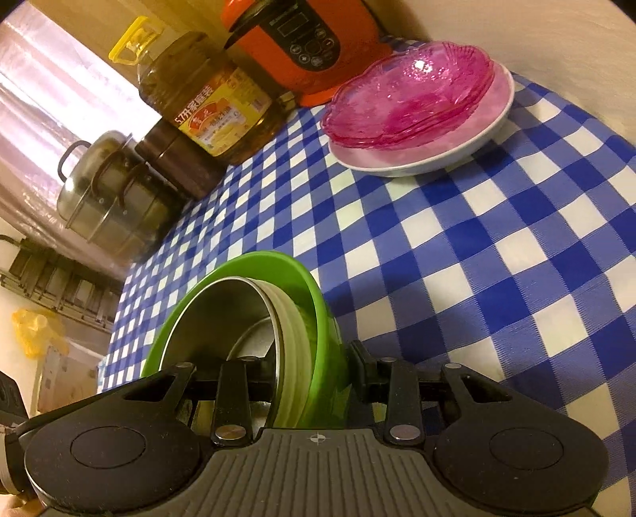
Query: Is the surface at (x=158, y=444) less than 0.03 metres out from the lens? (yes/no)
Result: No
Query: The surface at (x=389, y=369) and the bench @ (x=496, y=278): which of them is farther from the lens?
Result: The bench @ (x=496, y=278)
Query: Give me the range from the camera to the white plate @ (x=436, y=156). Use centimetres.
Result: 19.4 centimetres
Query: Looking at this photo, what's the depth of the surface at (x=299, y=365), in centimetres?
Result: 10.4 centimetres
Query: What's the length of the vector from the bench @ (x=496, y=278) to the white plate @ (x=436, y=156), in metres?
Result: 0.098 metres
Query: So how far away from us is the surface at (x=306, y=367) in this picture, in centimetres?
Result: 10.5 centimetres
